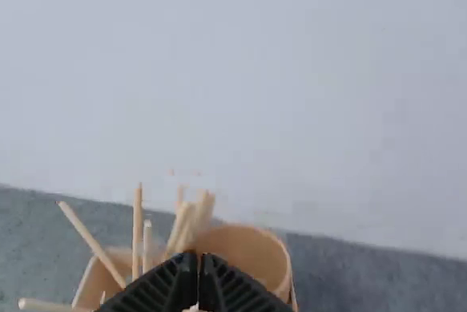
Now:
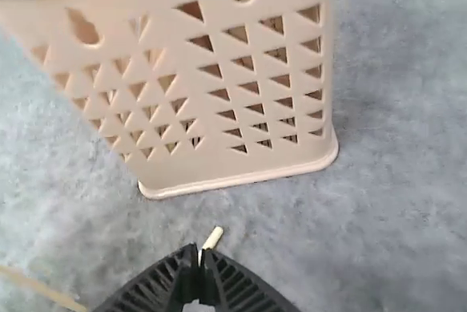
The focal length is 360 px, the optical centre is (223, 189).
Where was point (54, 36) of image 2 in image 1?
out of view
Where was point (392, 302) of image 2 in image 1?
out of view
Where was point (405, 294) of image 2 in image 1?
out of view
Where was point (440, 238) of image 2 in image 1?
out of view
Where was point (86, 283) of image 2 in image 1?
out of view
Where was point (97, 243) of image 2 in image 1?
out of view
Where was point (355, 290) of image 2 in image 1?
out of view
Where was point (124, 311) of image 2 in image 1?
on the gripper
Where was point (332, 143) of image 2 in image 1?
out of view
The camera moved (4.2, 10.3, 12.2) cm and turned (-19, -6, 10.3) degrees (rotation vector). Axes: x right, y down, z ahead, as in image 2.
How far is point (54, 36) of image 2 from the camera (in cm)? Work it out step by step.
Same point in image 1: out of view, so can't triangulate
Estimated depth ~ 16.4 cm
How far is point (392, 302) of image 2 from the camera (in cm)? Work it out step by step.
Same point in image 1: out of view, so can't triangulate
Estimated depth ~ 18.6 cm
